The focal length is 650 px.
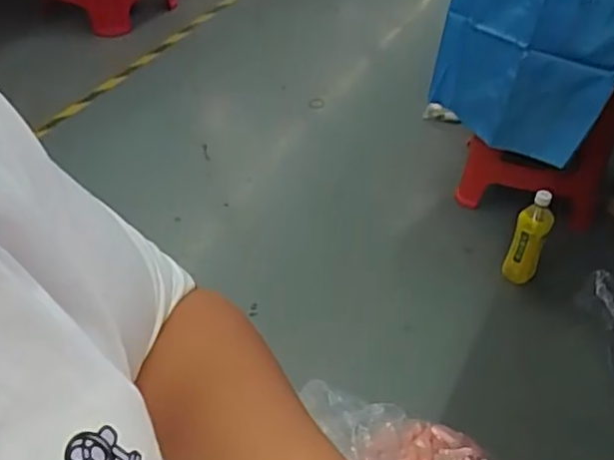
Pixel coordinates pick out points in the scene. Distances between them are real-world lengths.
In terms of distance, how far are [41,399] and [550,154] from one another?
55.81 inches

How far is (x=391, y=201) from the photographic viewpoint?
5.994ft

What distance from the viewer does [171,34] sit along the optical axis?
255.2 centimetres

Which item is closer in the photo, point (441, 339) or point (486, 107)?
point (486, 107)

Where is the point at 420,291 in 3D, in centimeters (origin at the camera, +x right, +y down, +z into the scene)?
(29.1, 16.9, 166.6)

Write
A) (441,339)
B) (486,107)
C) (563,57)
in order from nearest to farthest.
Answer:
(563,57) → (486,107) → (441,339)

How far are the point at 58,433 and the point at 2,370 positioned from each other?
0.026 metres

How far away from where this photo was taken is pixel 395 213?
1.793m

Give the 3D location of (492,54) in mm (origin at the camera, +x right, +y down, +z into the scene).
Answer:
(381, -348, 1405)

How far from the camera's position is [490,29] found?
4.538 feet

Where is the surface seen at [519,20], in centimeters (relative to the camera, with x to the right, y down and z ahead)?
(41.1, -39.3, 133.2)

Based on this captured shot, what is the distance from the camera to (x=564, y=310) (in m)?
1.434

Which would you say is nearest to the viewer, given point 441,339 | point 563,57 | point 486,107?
point 563,57

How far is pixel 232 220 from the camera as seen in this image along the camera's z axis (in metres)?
1.806

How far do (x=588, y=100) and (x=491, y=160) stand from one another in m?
0.350

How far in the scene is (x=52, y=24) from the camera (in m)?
2.392

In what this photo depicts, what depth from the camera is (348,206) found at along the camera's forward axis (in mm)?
1823

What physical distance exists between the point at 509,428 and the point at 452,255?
1.448 ft

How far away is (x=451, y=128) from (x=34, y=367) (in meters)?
1.912

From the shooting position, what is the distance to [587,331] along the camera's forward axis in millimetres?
1395

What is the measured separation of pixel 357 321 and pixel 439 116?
28.00 inches
